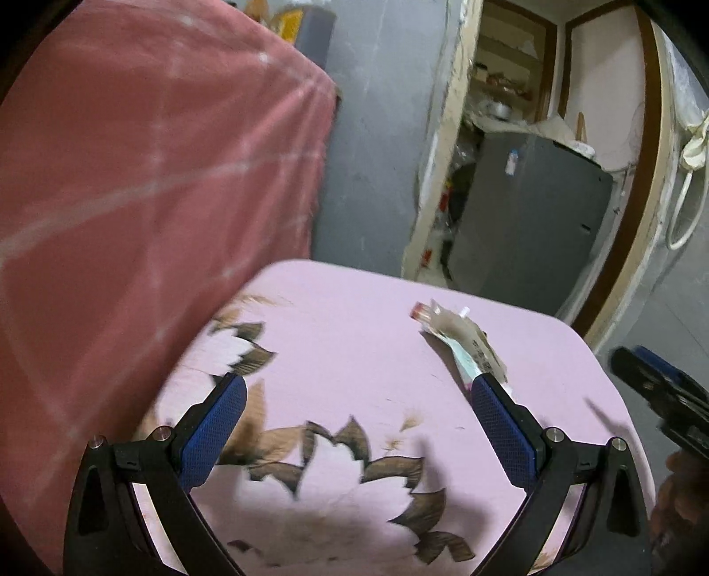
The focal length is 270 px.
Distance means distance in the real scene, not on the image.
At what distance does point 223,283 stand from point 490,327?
27.5cm

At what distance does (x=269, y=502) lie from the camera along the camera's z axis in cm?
10.1

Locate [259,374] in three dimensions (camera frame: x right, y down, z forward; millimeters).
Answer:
(-65, 52, 172)

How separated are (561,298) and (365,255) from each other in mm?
961

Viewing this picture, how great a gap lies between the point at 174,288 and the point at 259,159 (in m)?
0.142

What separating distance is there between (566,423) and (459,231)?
4.147 ft

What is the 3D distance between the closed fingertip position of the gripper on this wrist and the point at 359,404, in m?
0.053

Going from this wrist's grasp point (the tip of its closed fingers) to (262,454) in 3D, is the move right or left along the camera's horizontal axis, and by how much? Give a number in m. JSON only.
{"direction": "left", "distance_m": 0.051}

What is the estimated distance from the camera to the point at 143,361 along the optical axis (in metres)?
0.129

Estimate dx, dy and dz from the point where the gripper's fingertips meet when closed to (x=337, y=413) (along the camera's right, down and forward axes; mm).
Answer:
(-11, 38, 30)

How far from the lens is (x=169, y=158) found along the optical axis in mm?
111

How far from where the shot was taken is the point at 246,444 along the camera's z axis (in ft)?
0.417

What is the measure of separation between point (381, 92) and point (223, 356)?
20.73 inches

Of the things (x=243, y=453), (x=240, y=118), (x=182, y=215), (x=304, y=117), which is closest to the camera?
(x=243, y=453)

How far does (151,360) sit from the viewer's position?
0.451 feet

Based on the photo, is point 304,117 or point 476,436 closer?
point 476,436

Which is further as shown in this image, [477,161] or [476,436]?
[477,161]

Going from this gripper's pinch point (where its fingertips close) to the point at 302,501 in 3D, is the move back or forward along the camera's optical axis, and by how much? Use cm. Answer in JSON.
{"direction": "back", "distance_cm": 2.4}

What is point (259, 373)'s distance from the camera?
0.565 ft

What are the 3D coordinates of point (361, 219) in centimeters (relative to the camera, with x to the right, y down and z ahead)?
(1.3, -17.0, 56.8)

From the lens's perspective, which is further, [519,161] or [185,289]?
[519,161]

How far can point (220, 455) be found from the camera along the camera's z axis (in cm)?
11.6

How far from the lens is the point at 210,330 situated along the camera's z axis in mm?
192

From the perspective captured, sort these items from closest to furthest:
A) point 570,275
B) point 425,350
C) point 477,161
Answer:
point 425,350
point 570,275
point 477,161

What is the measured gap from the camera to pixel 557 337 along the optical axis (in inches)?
11.00

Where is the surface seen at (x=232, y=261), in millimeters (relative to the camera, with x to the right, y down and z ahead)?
(-112, -34, 230)

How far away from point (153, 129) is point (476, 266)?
3.763 feet
